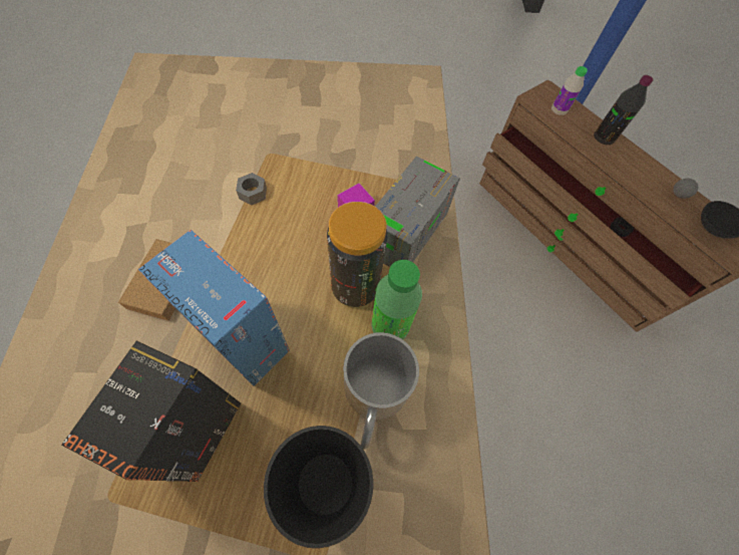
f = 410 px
Operator: From this vantage point, how far off is the box at x=415, y=209?
a. 28 cm
b. 91 cm
c. 50 cm
d. 164 cm
Robot: c. 50 cm
Operator: Could you work out the distance between the spot at x=241, y=19 and the spot at x=281, y=455?
a. 252 cm
b. 175 cm
Robot: a. 252 cm
Operator: Is the mug at x=379, y=378 or is the spot at x=281, y=455 the farther one from the camera?
a. the mug at x=379, y=378
b. the spot at x=281, y=455
Robot: a. the mug at x=379, y=378
Operator: Need depth of the spot at x=75, y=449 from the camera.
a. 14 cm
b. 29 cm
Robot: b. 29 cm
Operator: From this vantage point, how far off is the spot at x=138, y=365?
a. 57 cm
b. 102 cm
c. 32 cm
d. 180 cm
Robot: c. 32 cm
